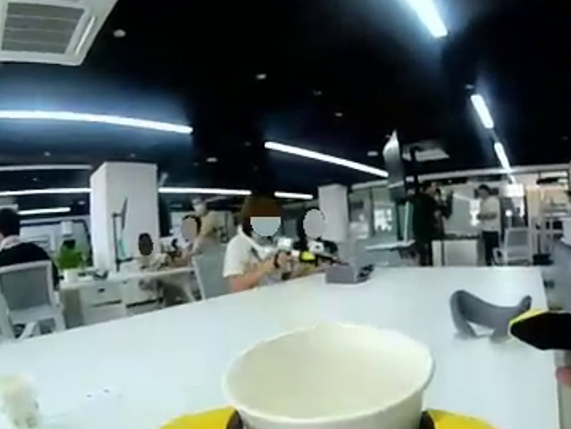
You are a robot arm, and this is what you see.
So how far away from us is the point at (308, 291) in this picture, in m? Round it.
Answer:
Roughly 1.3 meters
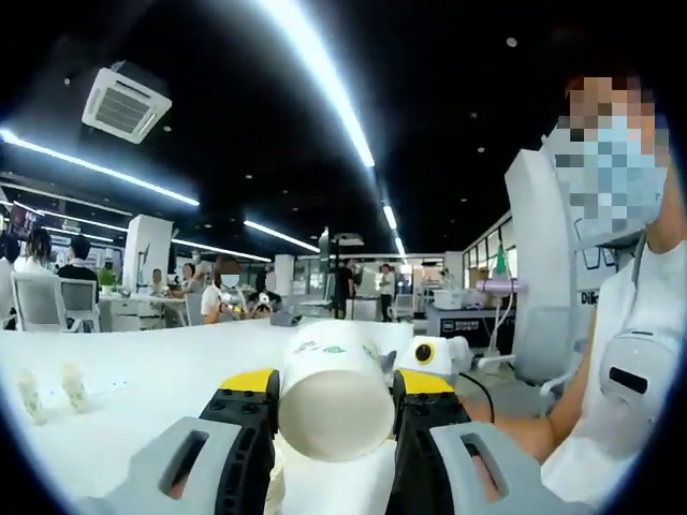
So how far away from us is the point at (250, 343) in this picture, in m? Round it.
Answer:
Roughly 0.9 meters
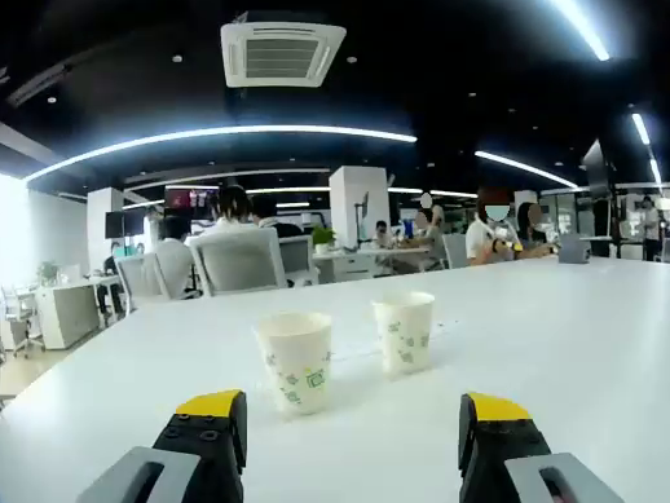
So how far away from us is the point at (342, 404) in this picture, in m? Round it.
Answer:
Roughly 0.2 meters
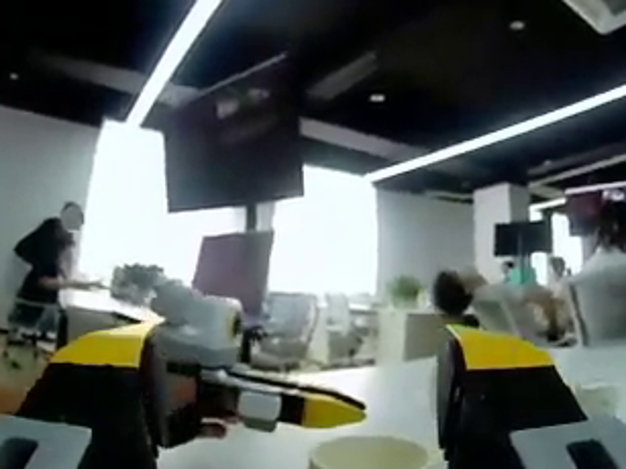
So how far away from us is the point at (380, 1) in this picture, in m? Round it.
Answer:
Roughly 2.9 meters
